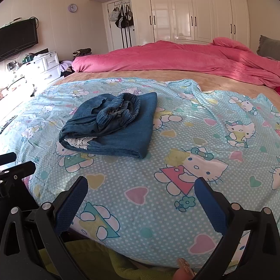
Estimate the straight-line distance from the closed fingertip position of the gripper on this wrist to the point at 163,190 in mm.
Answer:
62

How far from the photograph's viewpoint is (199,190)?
97 millimetres

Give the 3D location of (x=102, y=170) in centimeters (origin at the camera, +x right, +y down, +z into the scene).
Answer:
(-6.3, 5.2, 21.4)

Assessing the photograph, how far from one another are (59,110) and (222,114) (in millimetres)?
551

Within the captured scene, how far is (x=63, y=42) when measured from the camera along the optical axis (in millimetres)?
1574

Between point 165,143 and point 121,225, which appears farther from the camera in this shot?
point 165,143

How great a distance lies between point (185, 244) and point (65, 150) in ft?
0.927

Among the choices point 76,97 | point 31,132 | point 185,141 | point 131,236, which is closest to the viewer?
point 131,236

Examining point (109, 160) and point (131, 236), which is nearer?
point (131, 236)

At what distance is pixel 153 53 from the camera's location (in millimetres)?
706

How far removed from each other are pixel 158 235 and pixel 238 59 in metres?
1.158

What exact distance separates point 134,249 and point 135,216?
49mm

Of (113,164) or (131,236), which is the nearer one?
(131,236)

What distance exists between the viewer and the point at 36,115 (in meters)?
0.437

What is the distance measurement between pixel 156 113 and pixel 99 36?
134.40 inches

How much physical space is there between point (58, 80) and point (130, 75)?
4.805 ft

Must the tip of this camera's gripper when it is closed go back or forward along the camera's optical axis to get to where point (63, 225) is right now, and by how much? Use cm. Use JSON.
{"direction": "back", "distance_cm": 6.8}

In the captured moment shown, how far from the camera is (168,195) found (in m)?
0.166

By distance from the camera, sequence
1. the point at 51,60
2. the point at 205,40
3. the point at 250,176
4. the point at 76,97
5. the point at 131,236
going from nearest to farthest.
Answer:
the point at 131,236 < the point at 250,176 < the point at 76,97 < the point at 51,60 < the point at 205,40

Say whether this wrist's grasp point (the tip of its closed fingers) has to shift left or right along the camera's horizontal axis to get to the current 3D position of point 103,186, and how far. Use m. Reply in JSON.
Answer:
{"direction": "left", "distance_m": 0.059}

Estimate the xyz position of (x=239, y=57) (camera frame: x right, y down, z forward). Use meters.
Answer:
(0.755, -0.633, 0.635)

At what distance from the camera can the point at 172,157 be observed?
0.704 feet

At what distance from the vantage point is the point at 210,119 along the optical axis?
29.9cm

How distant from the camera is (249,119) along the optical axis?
26.6 centimetres

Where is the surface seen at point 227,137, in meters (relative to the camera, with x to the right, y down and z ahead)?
(0.190, -0.007, 0.242)

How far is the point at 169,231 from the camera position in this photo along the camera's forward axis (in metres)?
0.134

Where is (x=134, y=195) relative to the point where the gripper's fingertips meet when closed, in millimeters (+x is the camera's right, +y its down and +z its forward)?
(-11, 39, 45)
